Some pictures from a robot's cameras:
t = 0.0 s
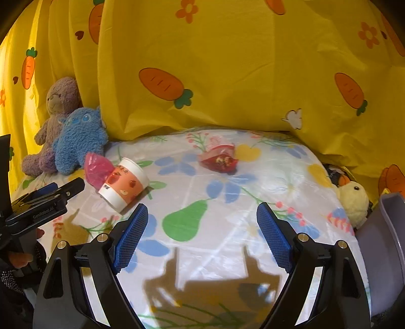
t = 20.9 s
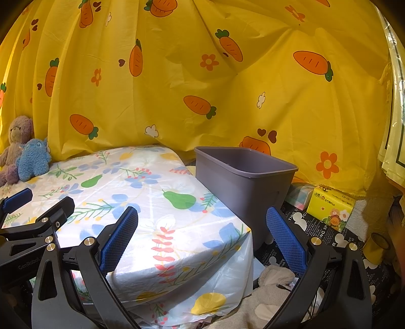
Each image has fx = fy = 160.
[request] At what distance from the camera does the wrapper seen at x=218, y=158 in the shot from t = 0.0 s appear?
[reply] 30.2 cm
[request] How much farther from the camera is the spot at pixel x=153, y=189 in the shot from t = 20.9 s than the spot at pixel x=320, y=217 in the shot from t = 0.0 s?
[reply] 17.6 cm
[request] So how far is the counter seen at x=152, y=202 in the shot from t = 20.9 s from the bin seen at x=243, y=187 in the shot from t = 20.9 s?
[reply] 19.7 cm
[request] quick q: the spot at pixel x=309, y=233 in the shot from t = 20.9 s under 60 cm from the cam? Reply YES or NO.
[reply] YES
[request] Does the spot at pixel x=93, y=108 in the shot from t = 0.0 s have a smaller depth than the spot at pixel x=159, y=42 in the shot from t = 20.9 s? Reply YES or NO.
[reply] YES
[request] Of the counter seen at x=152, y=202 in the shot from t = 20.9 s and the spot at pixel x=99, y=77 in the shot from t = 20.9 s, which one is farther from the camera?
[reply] the spot at pixel x=99, y=77 in the shot from t = 20.9 s
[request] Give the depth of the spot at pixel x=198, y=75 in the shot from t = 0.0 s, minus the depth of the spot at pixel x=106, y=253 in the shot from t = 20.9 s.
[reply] 28.4 cm
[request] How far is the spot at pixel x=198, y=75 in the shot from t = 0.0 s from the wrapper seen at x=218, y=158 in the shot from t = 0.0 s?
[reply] 21.9 cm
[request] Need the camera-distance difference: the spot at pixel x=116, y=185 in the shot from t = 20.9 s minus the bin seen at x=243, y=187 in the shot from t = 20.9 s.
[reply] 9.6 cm
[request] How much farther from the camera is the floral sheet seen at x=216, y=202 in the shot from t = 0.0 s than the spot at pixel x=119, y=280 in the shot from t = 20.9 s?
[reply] 10.8 cm
